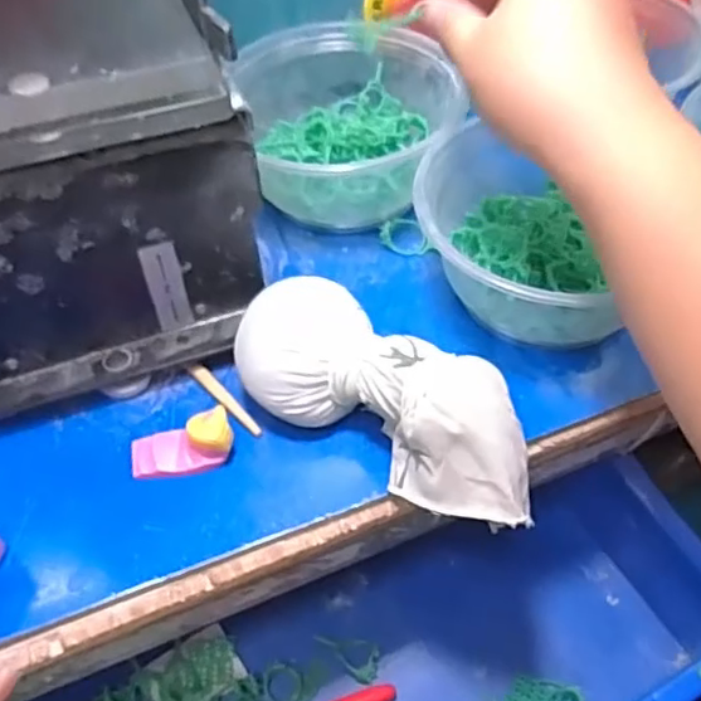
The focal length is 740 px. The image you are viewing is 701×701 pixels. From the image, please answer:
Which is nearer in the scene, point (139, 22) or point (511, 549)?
point (139, 22)

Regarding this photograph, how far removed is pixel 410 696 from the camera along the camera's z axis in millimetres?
395

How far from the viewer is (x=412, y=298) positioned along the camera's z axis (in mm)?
388

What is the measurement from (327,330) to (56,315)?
0.117 meters

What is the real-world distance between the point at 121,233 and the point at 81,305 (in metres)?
0.045

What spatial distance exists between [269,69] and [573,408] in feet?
0.855

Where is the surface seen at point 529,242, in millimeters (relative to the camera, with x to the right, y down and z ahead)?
(85, -51, 352)

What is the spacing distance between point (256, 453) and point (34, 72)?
168 mm

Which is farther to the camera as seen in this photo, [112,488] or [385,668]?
[385,668]

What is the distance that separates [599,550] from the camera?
430 mm

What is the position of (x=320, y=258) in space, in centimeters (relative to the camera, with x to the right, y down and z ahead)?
(-1.6, -4.9, 41.0)

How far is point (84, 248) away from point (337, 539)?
156 mm

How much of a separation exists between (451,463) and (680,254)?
0.385ft

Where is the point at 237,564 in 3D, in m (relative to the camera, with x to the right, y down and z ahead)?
(-0.046, 0.088, 0.301)

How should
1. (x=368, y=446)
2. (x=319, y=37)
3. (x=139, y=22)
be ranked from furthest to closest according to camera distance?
(x=319, y=37) → (x=368, y=446) → (x=139, y=22)

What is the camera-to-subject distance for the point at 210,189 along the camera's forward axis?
305mm

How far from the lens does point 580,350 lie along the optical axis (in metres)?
0.362

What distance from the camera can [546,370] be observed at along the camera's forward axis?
353 mm

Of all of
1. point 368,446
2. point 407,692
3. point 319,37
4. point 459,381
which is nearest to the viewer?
point 459,381

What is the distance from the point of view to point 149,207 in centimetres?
30.1

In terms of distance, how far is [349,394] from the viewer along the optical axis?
31.5 cm

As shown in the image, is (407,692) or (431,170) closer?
(431,170)

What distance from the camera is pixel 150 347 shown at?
352 mm
